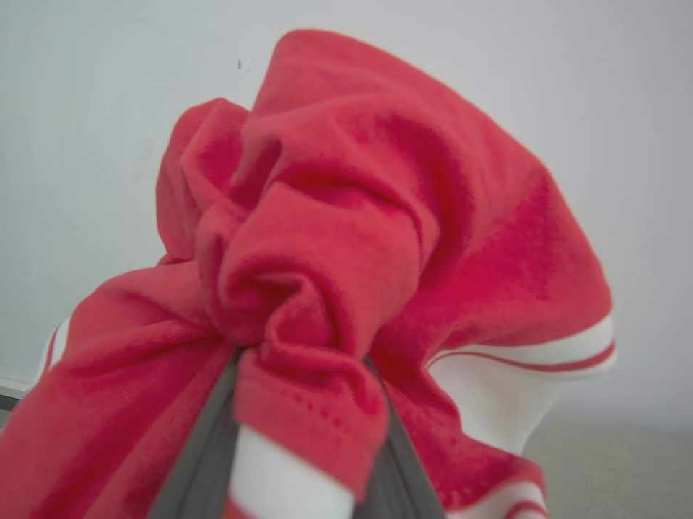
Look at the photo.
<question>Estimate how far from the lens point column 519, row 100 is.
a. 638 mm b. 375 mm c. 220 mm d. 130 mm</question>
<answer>b. 375 mm</answer>
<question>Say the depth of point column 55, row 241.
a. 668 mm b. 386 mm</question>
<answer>b. 386 mm</answer>
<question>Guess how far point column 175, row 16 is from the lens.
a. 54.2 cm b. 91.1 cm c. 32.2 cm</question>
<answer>c. 32.2 cm</answer>
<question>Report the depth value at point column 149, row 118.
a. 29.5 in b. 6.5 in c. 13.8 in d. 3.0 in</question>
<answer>c. 13.8 in</answer>
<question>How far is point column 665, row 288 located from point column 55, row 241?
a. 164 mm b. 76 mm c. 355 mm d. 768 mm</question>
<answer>d. 768 mm</answer>
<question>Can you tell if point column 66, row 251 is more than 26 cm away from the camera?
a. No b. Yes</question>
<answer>b. Yes</answer>
